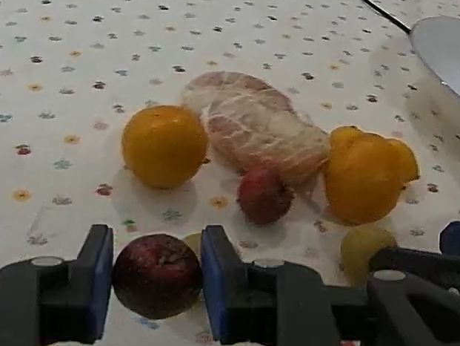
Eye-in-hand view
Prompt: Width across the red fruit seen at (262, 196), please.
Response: About 0.022 m

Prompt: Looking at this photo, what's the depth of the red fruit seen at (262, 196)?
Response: About 0.236 m

